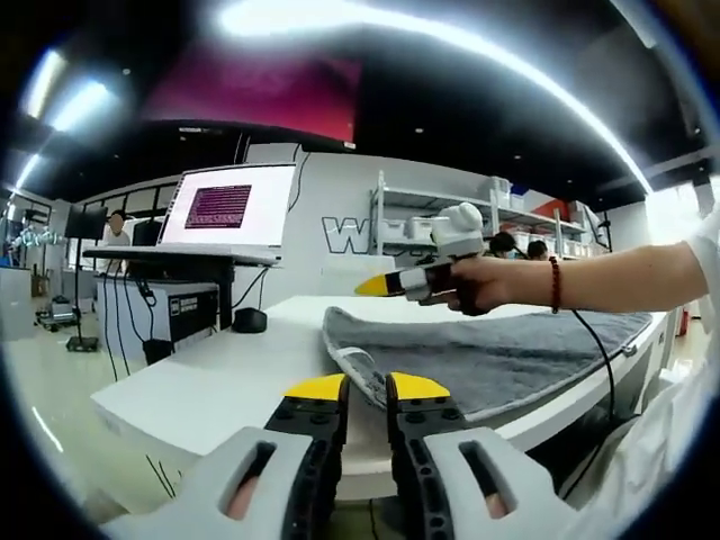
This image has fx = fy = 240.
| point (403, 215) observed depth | 3.0 meters |
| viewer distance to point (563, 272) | 0.2 meters |
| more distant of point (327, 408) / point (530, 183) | point (530, 183) |
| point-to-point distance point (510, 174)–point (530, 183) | 0.6 meters |
